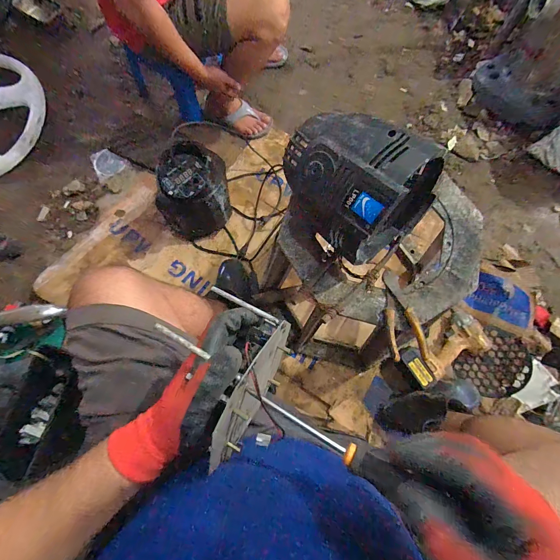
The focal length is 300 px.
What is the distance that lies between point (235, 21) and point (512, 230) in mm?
1046

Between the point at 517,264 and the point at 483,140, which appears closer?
the point at 517,264

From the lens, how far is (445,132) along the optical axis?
1.15 meters

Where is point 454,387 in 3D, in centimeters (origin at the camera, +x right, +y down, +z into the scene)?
(45.8, 28.3, 78.0)

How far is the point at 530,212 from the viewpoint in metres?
1.00

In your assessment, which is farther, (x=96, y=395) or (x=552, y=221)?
(x=552, y=221)

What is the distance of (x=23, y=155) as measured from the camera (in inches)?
40.76

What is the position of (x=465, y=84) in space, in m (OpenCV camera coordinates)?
(0.730, -0.767, 1.167)

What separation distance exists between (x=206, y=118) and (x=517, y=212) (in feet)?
3.69

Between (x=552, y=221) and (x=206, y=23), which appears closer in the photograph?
(x=206, y=23)

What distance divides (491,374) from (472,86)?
108.7cm

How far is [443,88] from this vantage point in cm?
118.5

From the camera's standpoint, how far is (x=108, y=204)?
1003 mm

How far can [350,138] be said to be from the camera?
1.429ft

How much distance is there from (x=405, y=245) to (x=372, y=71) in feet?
2.56

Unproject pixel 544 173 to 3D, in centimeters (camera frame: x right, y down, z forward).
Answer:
(93.4, -37.5, 104.7)

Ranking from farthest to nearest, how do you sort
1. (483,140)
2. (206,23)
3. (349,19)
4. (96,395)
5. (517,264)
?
(349,19), (483,140), (517,264), (206,23), (96,395)

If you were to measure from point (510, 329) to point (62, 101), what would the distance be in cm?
165.3

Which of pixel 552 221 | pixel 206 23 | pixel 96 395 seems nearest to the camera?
pixel 96 395

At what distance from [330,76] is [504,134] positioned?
0.69m

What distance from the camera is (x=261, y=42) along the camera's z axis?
0.81 meters

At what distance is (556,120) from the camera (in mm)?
1028

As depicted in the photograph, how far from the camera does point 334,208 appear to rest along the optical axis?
0.45 m
